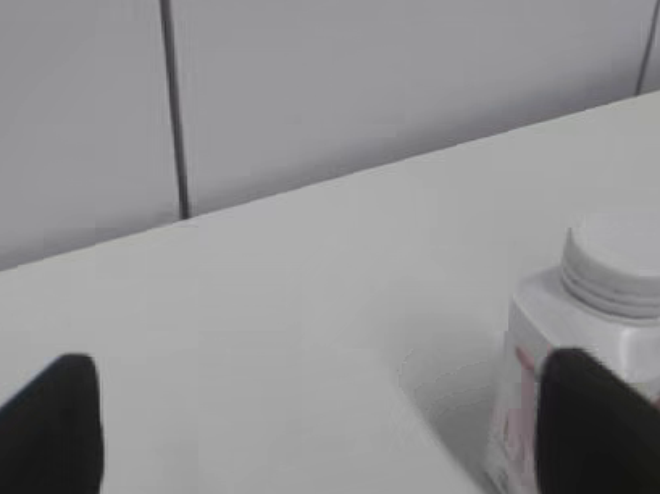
**Question:** I want the one farther from the camera, point 254,278 or the cap located at 626,260.
**Answer:** point 254,278

**Question:** How far off is point 184,439 from whoever took this picture?
**Answer:** 328mm

**Question:** How far away from the viewer does point 638,163 sit?
**Answer:** 470mm

**Question:** What is the distance between the camera and point 262,265?
**Answer:** 408mm

**Question:** Which of point 575,120 and point 142,31 is at the front, depth-wise?
**Answer:** point 142,31

**Question:** Compute the depth of point 116,230 in camera coordinates.
**Answer:** 459mm

